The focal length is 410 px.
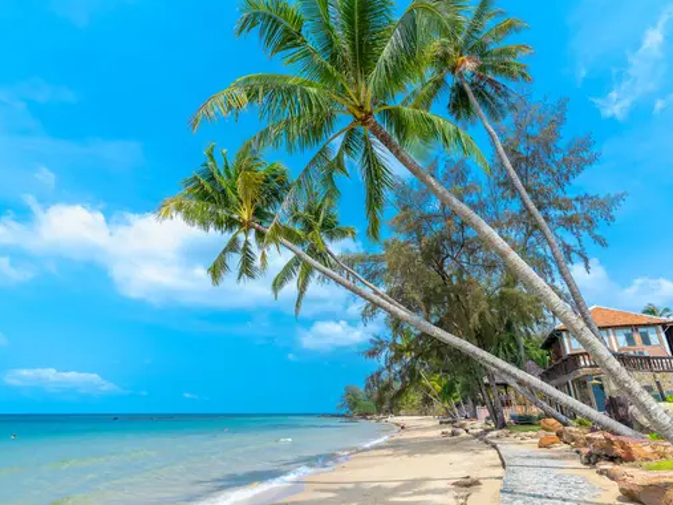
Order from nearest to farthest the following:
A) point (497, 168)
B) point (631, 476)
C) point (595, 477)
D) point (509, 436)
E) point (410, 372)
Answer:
point (631, 476) < point (595, 477) < point (497, 168) < point (509, 436) < point (410, 372)

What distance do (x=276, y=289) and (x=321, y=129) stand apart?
7140mm

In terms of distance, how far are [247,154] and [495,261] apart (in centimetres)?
1052

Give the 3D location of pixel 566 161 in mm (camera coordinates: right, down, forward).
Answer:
(7102, -2815, 12349)

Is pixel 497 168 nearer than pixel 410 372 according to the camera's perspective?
Yes

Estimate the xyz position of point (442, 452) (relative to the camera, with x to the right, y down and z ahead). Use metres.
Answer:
(4.29, 8.05, 16.23)

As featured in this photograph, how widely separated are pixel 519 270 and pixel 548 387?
8.70 feet

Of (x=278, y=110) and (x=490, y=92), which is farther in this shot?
(x=490, y=92)

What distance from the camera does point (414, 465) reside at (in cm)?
1361

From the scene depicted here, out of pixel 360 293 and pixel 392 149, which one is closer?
pixel 392 149

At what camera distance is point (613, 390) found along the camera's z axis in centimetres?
1360

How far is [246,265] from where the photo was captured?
12896mm

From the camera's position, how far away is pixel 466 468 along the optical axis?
11.4 metres

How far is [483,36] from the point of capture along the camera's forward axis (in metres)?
10.9

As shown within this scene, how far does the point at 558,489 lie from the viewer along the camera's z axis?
596 centimetres

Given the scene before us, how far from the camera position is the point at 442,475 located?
10.9 metres

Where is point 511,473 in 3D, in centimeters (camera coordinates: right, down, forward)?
(331, 417, 757)

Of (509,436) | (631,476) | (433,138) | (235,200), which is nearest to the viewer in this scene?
(631,476)

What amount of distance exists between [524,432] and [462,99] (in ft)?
44.1

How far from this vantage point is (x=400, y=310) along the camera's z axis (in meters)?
8.24

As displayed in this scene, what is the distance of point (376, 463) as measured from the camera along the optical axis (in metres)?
15.4

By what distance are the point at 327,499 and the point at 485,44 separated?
1251 centimetres

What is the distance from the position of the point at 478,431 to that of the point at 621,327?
11.6m
